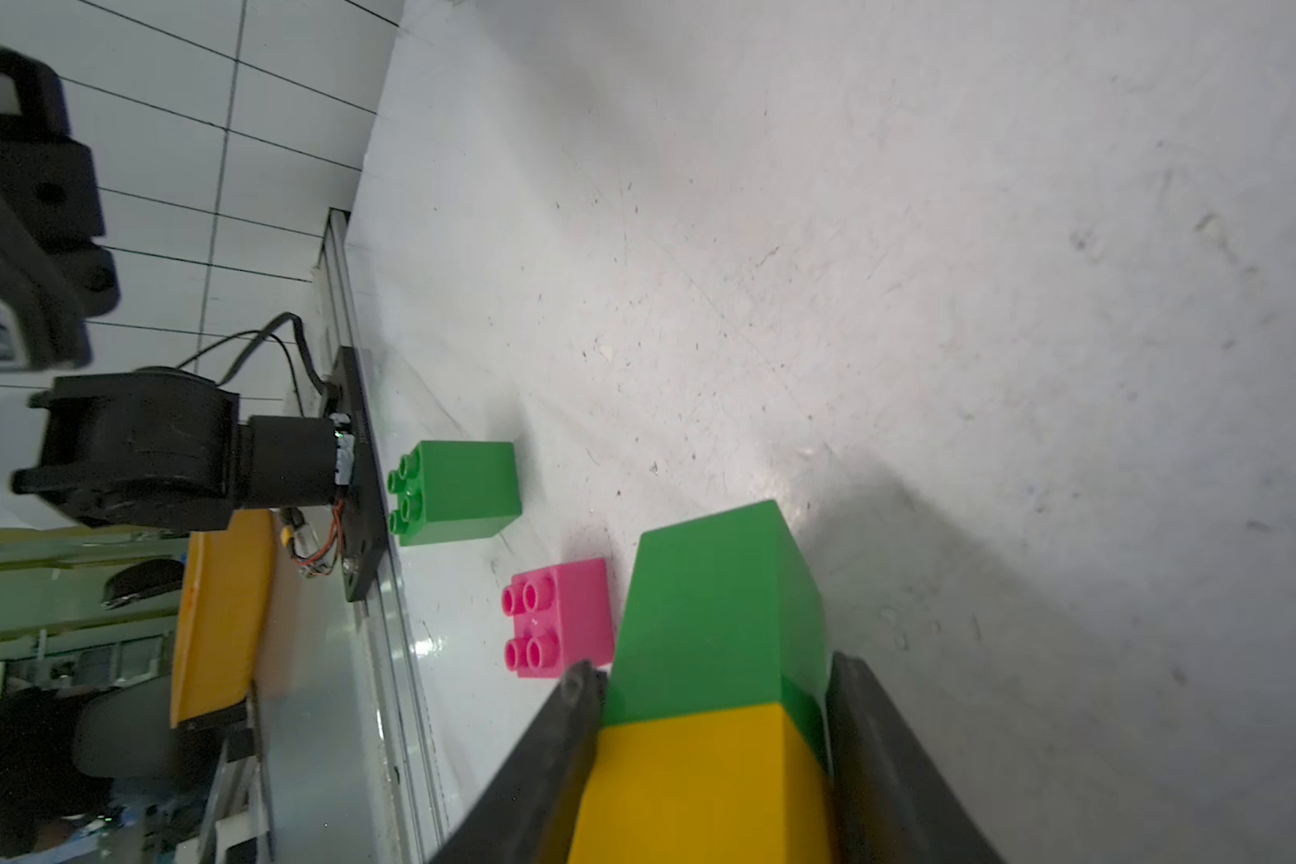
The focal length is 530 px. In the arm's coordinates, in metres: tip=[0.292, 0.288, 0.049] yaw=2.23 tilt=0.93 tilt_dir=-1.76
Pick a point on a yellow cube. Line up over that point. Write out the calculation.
Yellow cube: pixel (704, 785)
Where the gripper would land: (723, 692)
Offset right in the image ≈ 0.013 m (measured parallel to the ground, though from here the point appears left of the landing spot)
Offset up in the image ≈ -0.004 m
Image right, in the arm's axes = (cos(yaw), sin(yaw)) = (cos(2.23), sin(2.23)) = (-0.612, 0.790)
Image up, in the arm's axes = (-sin(yaw), cos(yaw)) = (-0.790, -0.612)
Move = offset right * image right + offset up * image up = 0.013 * (-0.612, 0.790) + (-0.004) * (-0.790, -0.612) = (-0.005, 0.013) m
Goal = tip + move = (0.292, 0.288) + (-0.005, 0.013) = (0.287, 0.301) m
Distance to move = sqrt((-0.005)^2 + 0.013^2) = 0.014 m
Lined up before moving (within 0.02 m)? 0.014 < 0.02, so yes
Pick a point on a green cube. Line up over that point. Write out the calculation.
Green cube: pixel (718, 606)
Where the gripper would land: (723, 692)
Offset right in the image ≈ 0.002 m
Offset up in the image ≈ 0.014 m
Image right, in the arm's axes = (cos(yaw), sin(yaw)) = (cos(2.23), sin(2.23)) = (-0.612, 0.790)
Image up, in the arm's axes = (-sin(yaw), cos(yaw)) = (-0.790, -0.612)
Move = offset right * image right + offset up * image up = 0.002 * (-0.612, 0.790) + 0.014 * (-0.790, -0.612) = (-0.012, -0.007) m
Goal = tip + move = (0.292, 0.288) + (-0.012, -0.007) = (0.280, 0.281) m
Distance to move = sqrt((-0.012)^2 + (-0.007)^2) = 0.014 m
Lined up before moving (within 0.02 m)? 0.014 < 0.02, so yes
